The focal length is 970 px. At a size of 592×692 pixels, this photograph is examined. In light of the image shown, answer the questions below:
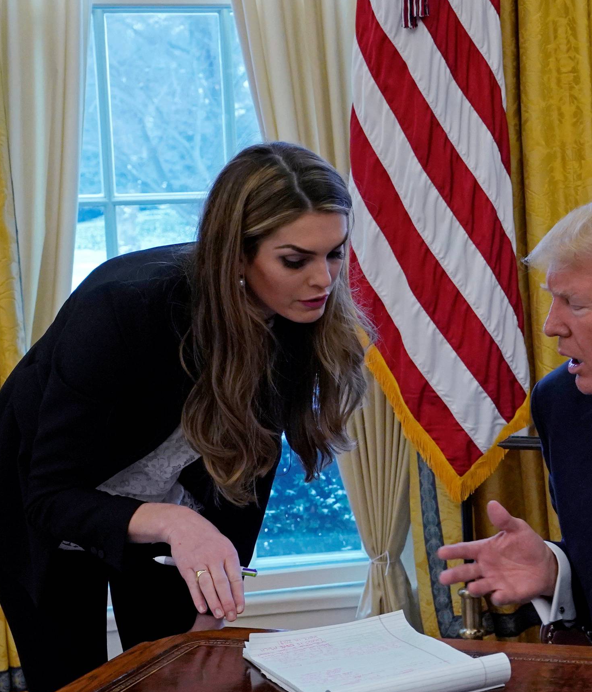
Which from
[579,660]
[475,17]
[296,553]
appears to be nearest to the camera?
[579,660]

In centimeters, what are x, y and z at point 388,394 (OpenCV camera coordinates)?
(29, 15, 310)

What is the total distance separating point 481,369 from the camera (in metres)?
3.07

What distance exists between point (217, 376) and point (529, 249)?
5.94 feet

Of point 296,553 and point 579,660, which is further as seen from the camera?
point 296,553

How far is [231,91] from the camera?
3.62 metres

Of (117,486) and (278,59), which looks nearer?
(117,486)

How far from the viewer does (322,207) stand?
6.00 ft

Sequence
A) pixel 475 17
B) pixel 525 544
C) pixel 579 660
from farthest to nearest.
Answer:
pixel 475 17 > pixel 525 544 > pixel 579 660

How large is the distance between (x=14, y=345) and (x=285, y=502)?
4.00 ft

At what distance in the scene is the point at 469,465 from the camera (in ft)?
9.99

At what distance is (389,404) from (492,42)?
48.3 inches

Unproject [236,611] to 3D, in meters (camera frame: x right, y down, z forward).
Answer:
(-0.09, 0.42, 1.55)

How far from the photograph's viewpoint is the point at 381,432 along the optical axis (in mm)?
3361

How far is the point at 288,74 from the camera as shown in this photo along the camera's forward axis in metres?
3.29

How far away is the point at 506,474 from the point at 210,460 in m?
1.83

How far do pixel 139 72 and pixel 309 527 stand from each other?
1.84 m

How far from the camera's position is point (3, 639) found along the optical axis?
10.7 ft

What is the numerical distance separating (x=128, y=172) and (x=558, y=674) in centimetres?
273

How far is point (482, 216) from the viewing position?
3.09m

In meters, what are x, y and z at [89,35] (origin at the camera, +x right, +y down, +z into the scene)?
(-0.70, -1.04, 3.28)

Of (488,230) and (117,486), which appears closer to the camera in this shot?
(117,486)

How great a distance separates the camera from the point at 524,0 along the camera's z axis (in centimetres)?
323
